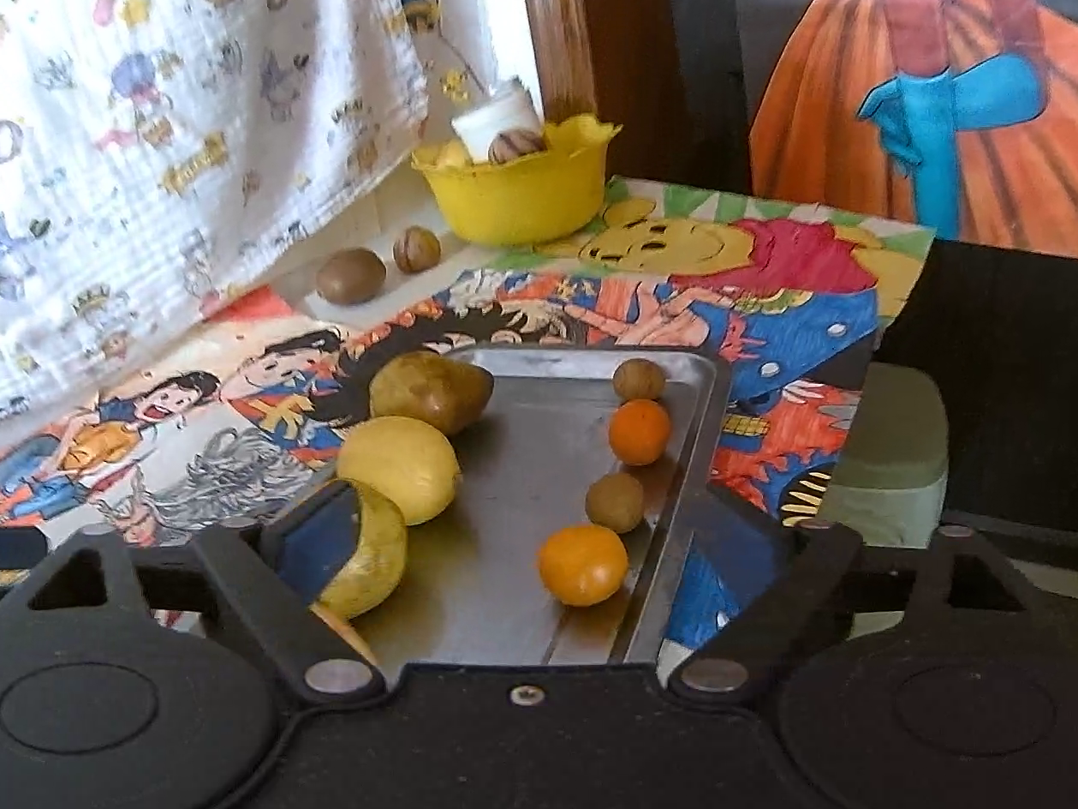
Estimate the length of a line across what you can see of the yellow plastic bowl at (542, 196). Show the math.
Actual span: about 16.6 cm
Edge pixels: (438, 203), (606, 169)
Span in pixels = sqrt((606 - 438)^2 + (203 - 169)^2) = 171 px
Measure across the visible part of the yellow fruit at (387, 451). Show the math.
Actual span: about 6.0 cm
Edge pixels: (352, 427), (453, 498)
Span in pixels = sqrt((453 - 352)^2 + (498 - 427)^2) = 123 px
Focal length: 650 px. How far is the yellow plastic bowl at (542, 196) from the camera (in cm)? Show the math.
Distance = focal length * actual span / span in pixels = 650 * 16.6 / 171 = 63.1 cm
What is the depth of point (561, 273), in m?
0.524
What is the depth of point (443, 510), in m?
0.314
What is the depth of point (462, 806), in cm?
4.0
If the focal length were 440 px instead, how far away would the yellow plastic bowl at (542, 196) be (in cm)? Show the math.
Distance = focal length * actual span / span in pixels = 440 * 16.6 / 171 = 42.7 cm
